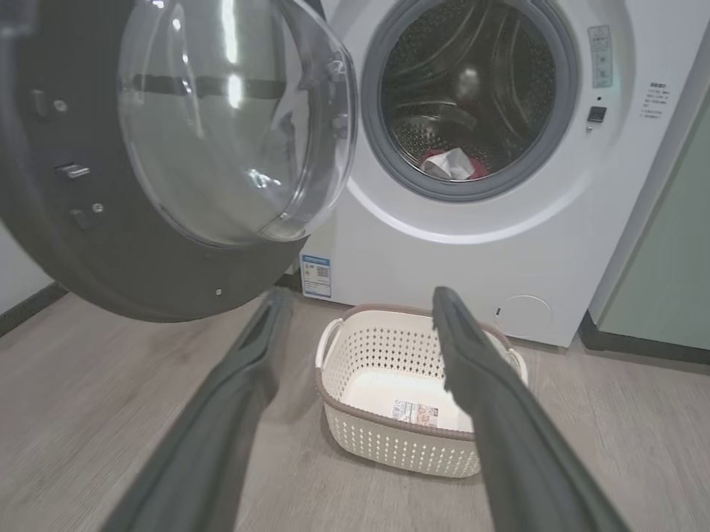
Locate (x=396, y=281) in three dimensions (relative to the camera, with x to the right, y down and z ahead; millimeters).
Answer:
(90, 34, 781)

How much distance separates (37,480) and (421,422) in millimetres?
617

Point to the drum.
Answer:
(464,81)

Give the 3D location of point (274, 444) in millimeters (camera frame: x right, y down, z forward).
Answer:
(-131, 294, 609)

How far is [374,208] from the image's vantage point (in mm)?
705

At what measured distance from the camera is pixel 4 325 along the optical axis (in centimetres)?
86.5

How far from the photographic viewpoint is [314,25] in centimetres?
41.7

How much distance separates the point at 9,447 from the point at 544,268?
0.991 meters

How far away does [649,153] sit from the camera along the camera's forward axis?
50.1 cm

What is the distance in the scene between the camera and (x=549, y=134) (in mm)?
548

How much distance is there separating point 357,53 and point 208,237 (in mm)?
386

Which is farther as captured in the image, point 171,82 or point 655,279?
point 655,279

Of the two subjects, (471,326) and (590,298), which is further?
(590,298)

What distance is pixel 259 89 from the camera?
385 mm

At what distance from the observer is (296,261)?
0.842 m

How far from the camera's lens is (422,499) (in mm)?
526

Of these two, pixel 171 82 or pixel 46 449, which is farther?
pixel 46 449

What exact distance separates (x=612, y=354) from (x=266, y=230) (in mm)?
777
